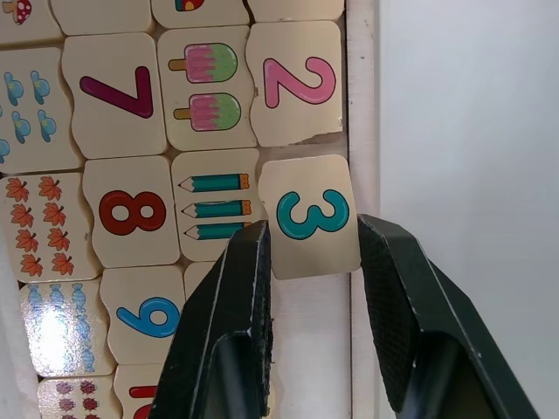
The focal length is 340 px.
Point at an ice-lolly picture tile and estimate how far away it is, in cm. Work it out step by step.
Pixel: (295, 108)
Edge pixels: (292, 23), (297, 142)
Apparent span = sqrt((297 - 292)^2 + (142 - 23)^2) = 119 px
Actual span: about 3.4 cm
Distance = focal length * actual span / apparent span = 340 * 3.4 / 119 = 9.7 cm
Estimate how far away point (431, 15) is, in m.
0.101
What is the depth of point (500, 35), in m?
0.103
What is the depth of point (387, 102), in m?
0.105
